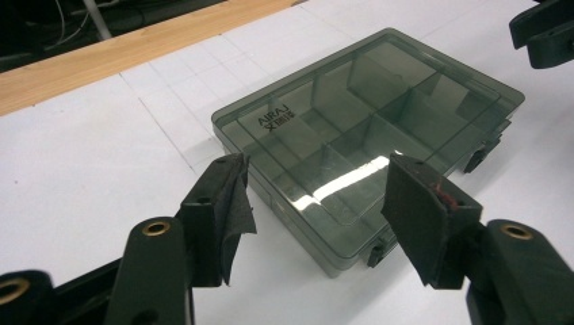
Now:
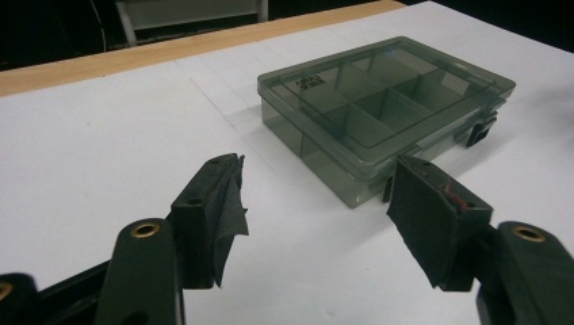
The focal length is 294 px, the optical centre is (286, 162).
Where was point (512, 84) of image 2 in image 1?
[520, 97]
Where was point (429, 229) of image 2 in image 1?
on the gripper
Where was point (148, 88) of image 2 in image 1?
[89, 119]
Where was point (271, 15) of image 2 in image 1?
out of view
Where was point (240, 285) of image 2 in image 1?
out of view
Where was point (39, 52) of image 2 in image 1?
out of view
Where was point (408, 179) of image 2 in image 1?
on the gripper
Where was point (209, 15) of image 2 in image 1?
out of view
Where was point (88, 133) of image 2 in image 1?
[17, 195]
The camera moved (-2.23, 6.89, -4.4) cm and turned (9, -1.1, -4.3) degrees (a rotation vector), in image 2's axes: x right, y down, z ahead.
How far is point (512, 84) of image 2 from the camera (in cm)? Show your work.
Same point in image 1: (520, 97)
Lens distortion: small
With the camera's turn undone = (520, 97) rotated by (-9, 1.1, 4.3) degrees = (528, 161)
Shift in y = 161 - 84 = 77 px
Pixels from centre = 161 - 162 = -1 px
Depth = (focal length × move down - pixels from centre × move ahead) / shift = (294 × 6.89 - (-1) × (-4.4)) / 77 = (2025.66 - 4.4) / 77 = 2021.26 / 77 = 26.3 cm
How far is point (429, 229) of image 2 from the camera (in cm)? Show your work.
Same point in image 1: it moves with the camera, so can't triangulate
Estimated depth ≈ 7.8 cm
